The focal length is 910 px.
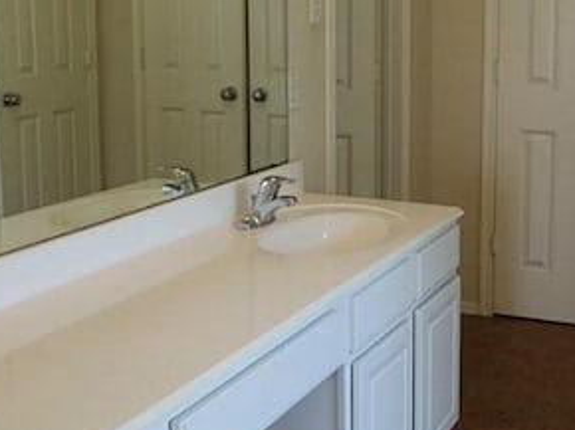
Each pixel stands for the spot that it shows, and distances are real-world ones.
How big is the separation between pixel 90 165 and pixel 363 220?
78cm

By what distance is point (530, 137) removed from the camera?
3.67 meters

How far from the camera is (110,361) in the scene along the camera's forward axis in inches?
59.5

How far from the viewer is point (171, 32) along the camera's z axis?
220 cm

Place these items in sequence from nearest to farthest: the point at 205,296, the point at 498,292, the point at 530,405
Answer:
the point at 205,296
the point at 530,405
the point at 498,292

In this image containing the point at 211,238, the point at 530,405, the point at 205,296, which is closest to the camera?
the point at 205,296

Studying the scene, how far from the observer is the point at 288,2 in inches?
102

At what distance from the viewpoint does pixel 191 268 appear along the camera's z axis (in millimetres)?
2030

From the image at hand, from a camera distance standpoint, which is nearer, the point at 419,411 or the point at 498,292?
the point at 419,411

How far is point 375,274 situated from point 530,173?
1.88m

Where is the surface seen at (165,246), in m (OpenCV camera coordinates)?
(-0.28, 0.07, 2.19)

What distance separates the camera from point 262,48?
8.23 ft

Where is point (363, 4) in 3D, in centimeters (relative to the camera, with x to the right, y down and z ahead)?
(29, -80, 341)

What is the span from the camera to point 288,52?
8.57 feet

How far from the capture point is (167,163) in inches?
88.0

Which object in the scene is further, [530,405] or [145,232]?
[530,405]

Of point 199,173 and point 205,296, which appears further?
point 199,173

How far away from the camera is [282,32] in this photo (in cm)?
257

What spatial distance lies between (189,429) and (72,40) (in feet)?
2.93

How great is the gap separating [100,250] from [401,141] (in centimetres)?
177

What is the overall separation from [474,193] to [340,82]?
80cm

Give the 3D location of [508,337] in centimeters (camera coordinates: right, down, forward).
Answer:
(90, 50, 365)

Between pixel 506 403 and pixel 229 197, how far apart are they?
129 centimetres
